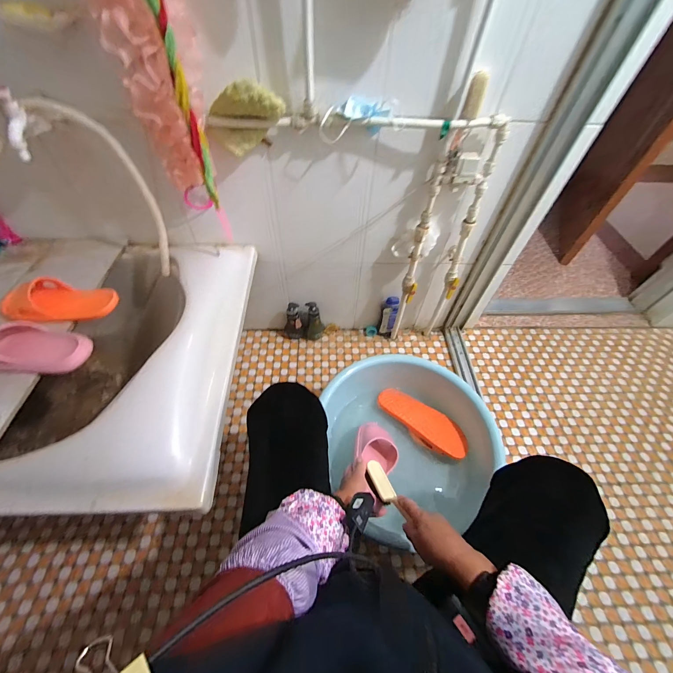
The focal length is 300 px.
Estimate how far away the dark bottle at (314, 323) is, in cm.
115.3
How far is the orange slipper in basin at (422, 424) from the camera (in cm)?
83.9
